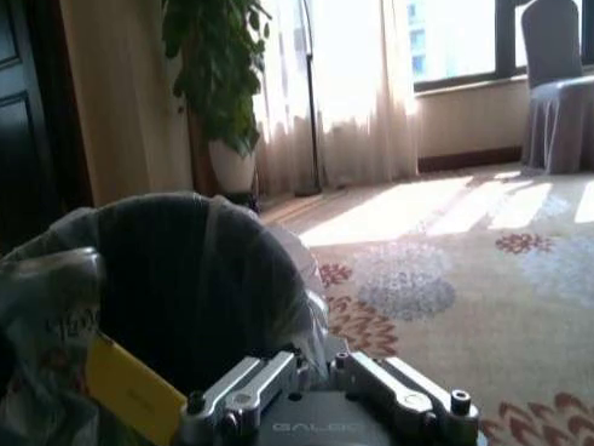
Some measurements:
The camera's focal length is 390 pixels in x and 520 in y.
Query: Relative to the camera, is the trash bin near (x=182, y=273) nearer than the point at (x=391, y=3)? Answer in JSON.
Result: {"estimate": true}
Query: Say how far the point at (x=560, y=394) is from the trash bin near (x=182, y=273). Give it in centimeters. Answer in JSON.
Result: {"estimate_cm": 91.1}
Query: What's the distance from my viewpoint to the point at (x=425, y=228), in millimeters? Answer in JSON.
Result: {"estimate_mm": 1949}
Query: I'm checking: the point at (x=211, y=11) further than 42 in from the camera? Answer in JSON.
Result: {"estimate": true}
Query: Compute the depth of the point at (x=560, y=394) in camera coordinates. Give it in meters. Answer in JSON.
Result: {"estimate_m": 0.843}
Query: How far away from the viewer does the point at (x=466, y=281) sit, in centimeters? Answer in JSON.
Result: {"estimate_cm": 137.0}
